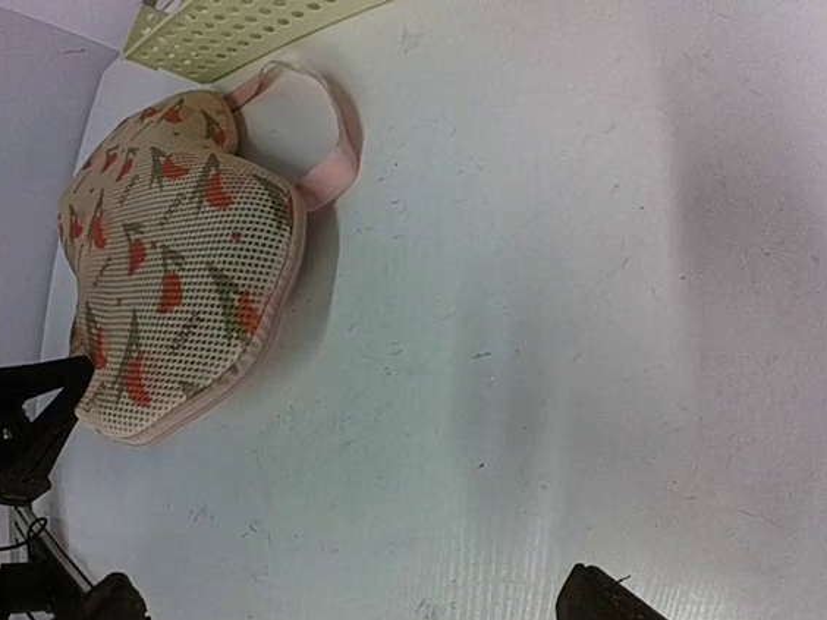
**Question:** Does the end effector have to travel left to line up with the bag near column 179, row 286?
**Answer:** Yes

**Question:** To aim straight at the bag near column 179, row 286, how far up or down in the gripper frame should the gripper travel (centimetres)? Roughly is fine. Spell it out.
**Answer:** Up one centimetre

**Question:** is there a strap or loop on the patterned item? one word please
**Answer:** yes

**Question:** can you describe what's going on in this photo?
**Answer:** a soft, padded-looking item with a red and green cherry-like print and a pink strap is lying on a pale, scuffed surface. part of a light green basket with holes shows at the top, and black gripper parts poke in at the left and bottom edges.

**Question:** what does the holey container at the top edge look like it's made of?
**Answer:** light green plastic

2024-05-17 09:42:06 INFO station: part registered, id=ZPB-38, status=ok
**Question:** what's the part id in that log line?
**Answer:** the part id is ZPB-38.

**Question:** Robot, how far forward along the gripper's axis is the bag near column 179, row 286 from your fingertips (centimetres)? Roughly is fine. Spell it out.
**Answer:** Seventeen centimetres

